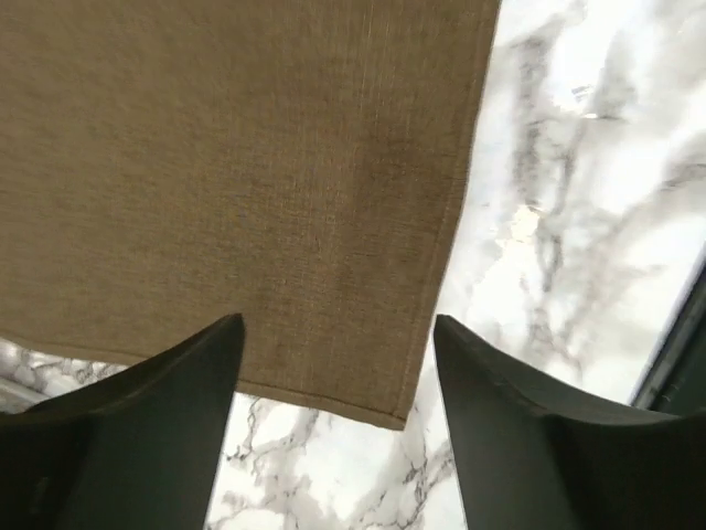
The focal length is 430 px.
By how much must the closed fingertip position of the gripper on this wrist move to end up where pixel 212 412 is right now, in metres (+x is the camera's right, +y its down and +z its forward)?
(-0.036, 0.023, -0.023)

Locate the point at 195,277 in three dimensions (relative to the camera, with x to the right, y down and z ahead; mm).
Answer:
(-92, 4, 247)

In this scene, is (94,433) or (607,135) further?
(607,135)

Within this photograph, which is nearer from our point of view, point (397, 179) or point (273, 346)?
point (397, 179)

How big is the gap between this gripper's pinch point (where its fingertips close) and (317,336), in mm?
102

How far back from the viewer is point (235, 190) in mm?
231

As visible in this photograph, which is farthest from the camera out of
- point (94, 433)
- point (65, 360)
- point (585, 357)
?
point (65, 360)

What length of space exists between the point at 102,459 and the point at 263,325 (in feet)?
0.58

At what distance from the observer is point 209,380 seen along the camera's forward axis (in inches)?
4.86

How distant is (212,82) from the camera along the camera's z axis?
0.22m

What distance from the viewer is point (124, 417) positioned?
0.259 feet

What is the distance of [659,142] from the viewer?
0.674 feet

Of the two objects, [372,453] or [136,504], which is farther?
[372,453]

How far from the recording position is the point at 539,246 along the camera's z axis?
0.742 feet

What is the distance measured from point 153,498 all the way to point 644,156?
0.24 metres

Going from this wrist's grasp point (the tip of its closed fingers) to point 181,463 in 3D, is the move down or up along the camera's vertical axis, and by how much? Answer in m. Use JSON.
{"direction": "down", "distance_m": 0.028}

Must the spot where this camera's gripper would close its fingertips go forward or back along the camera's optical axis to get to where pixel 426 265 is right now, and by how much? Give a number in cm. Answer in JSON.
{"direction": "forward", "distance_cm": 8.6}

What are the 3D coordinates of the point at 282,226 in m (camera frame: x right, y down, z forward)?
(-0.039, -0.023, 0.233)

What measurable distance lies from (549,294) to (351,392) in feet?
0.41

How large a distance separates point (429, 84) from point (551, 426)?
18.0 centimetres

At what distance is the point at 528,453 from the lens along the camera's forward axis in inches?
3.05

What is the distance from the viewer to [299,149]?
0.724 ft

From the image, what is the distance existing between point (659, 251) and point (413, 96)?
147mm

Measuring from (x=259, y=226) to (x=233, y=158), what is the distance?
3.8 centimetres

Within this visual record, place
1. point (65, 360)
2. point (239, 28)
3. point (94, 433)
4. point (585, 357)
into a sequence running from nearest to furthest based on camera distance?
1. point (94, 433)
2. point (239, 28)
3. point (585, 357)
4. point (65, 360)

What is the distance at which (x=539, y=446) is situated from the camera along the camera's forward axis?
73mm

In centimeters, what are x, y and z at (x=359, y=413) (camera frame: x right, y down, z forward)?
(0.2, 8.6, 26.1)
